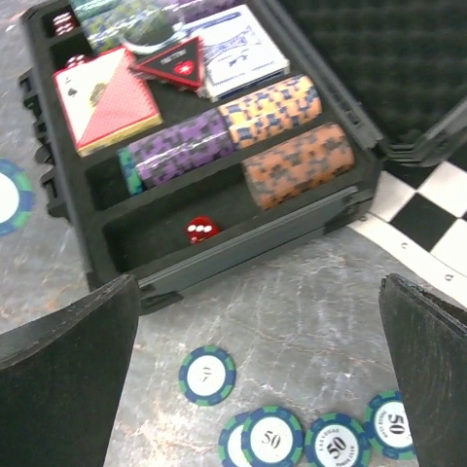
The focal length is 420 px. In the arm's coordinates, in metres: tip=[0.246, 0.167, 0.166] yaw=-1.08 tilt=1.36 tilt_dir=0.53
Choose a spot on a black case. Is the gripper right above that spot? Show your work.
Black case: at (415, 65)
Spot straight below the gripper: (299, 361)
Gap right in the picture ≈ 0.095 m
Gap up in the picture ≈ 0.186 m
Picture right, in the arm's axes = (cos(yaw), sin(yaw)) = (cos(-1.08), sin(-1.08)) = (0.471, -0.882)
Picture up, in the arm's axes = (-sin(yaw), cos(yaw)) = (0.882, 0.471)
Move = gap right * picture right + gap up * picture up = 0.095 * (0.471, -0.882) + 0.186 * (0.882, 0.471) = (0.209, 0.004) m
Goal = tip + move = (0.246, 0.167) + (0.209, 0.004) = (0.455, 0.171) m
Distance to move = sqrt(0.209^2 + 0.004^2) = 0.209 m
Lined up (within 0.02 m)? 0.209 >= 0.02, so no
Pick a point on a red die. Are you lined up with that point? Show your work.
Red die: at (200, 229)
Spot straight below the gripper: (299, 361)
Gap right in the picture ≈ -0.057 m
Gap up in the picture ≈ 0.077 m
Picture right, in the arm's axes = (cos(yaw), sin(yaw)) = (cos(-1.08), sin(-1.08)) = (0.471, -0.882)
Picture up, in the arm's axes = (-sin(yaw), cos(yaw)) = (0.882, 0.471)
Move = gap right * picture right + gap up * picture up = -0.057 * (0.471, -0.882) + 0.077 * (0.882, 0.471) = (0.041, 0.087) m
Goal = tip + move = (0.246, 0.167) + (0.041, 0.087) = (0.287, 0.254) m
Distance to move = sqrt(0.041^2 + 0.087^2) = 0.096 m
Lined up (within 0.02 m)? 0.096 >= 0.02, so no
